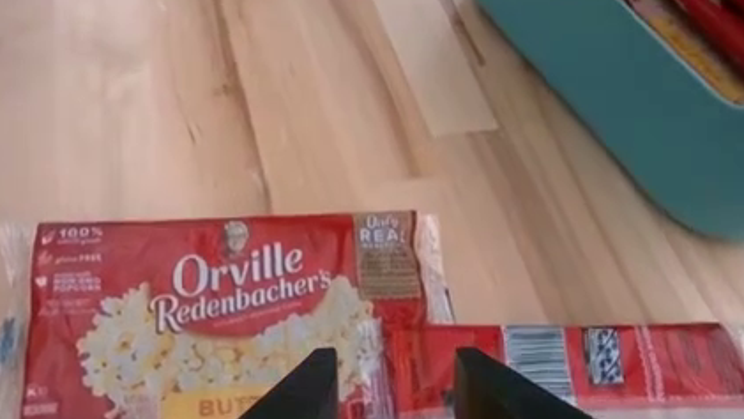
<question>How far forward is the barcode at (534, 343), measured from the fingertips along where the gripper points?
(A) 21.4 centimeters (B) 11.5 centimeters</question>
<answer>B</answer>
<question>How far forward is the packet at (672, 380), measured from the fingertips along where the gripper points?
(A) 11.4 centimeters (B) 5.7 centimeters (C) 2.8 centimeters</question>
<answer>A</answer>
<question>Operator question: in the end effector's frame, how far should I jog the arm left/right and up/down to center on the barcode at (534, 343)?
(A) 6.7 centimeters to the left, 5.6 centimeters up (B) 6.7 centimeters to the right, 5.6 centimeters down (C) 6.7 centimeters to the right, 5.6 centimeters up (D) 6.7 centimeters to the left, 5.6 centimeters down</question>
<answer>B</answer>
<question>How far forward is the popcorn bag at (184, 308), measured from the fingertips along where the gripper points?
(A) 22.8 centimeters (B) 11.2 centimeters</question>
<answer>B</answer>
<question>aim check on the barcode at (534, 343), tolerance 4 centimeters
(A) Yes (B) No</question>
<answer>B</answer>
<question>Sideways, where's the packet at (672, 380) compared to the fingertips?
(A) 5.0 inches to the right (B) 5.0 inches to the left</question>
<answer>A</answer>
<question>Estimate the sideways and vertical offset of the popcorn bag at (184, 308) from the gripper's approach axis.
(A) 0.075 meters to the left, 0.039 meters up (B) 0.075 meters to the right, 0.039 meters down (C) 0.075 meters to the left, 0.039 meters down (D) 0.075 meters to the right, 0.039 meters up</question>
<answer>C</answer>
